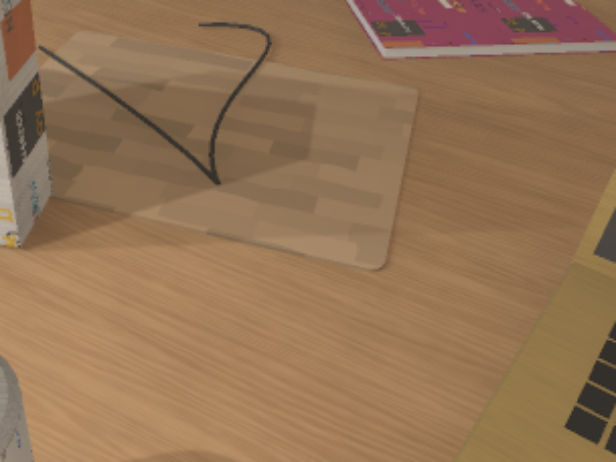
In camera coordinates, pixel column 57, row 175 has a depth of 522 millimeters.
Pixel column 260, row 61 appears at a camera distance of 674 millimeters.
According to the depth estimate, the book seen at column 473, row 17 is 773 millimeters from the camera.
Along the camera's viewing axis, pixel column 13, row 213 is 443 millimeters out.
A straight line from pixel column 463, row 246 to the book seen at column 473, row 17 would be 342 millimeters long.
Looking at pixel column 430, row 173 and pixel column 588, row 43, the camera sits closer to pixel column 430, row 173.
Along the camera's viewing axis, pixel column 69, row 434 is 369 millimeters out.
